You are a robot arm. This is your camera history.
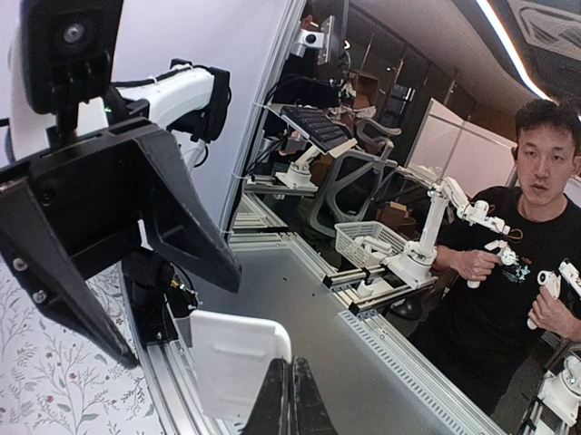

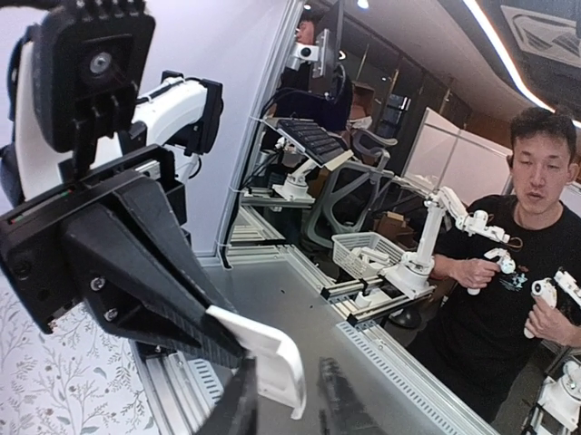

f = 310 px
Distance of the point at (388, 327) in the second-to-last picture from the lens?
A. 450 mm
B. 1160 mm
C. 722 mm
C. 722 mm
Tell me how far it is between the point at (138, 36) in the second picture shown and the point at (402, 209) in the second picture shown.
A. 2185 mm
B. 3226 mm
B. 3226 mm
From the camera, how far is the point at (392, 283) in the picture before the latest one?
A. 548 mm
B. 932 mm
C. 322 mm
B. 932 mm
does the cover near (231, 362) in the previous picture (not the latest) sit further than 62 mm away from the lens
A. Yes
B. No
A. Yes
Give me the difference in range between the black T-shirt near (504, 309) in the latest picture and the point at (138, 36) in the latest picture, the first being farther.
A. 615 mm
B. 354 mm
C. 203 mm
A. 615 mm
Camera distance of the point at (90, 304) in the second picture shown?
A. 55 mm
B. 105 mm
B. 105 mm
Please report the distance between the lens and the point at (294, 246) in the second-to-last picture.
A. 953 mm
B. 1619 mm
A. 953 mm
